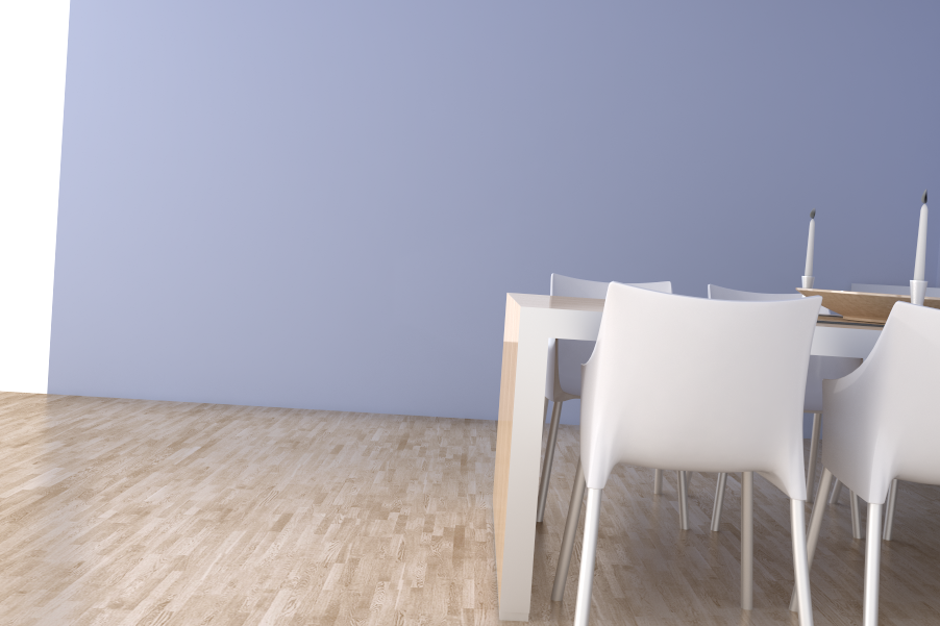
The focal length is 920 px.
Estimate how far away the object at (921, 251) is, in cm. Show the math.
Edges: (923, 192), (921, 305)
Physical span ~ 27.6 cm
Apparent span = sqrt((923 - 921)**2 + (305 - 192)**2) = 113 px
Depth = focal length * physical span / apparent span = 920 * 27.6 / 113 = 224.7 cm
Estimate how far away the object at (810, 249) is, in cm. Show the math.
Edges: (810, 211), (808, 288)
Physical span ~ 25.2 cm
Apparent span = sqrt((810 - 808)**2 + (288 - 211)**2) = 77 px
Depth = focal length * physical span / apparent span = 920 * 25.2 / 77 = 301.1 cm
